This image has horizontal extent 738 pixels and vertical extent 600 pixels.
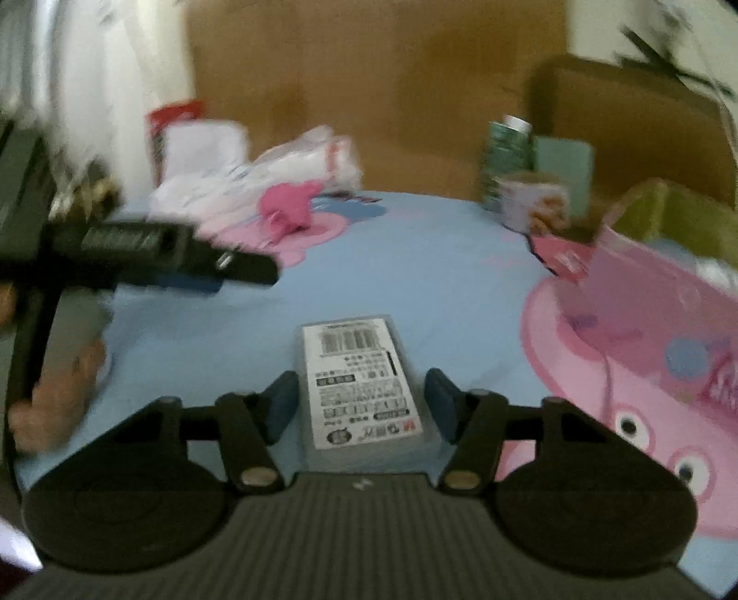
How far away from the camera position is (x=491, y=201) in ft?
1.357

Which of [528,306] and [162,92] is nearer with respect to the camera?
[528,306]

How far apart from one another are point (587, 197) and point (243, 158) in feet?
1.488

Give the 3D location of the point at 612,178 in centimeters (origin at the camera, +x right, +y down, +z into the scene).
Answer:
(34.7, -16.2, 35.8)

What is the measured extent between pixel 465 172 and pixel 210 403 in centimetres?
46.6

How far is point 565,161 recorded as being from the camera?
0.344m

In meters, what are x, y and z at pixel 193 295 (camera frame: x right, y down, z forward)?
(-0.132, -0.001, 0.252)

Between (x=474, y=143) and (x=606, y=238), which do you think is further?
(x=474, y=143)

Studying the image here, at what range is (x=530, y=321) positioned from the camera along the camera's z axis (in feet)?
0.627

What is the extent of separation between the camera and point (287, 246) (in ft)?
1.043

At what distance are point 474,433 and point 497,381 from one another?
9.1 centimetres

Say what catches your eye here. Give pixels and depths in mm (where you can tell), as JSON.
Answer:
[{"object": "pink towel", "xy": [286, 213], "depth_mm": 324}, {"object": "small clear-wrapped packet", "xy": [365, 383]}]

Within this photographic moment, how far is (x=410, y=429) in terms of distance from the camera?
132 mm

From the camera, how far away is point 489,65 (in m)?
0.381

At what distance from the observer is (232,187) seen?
15.12 inches

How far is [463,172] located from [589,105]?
223mm

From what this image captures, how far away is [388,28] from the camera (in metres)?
0.405

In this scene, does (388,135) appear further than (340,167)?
Yes
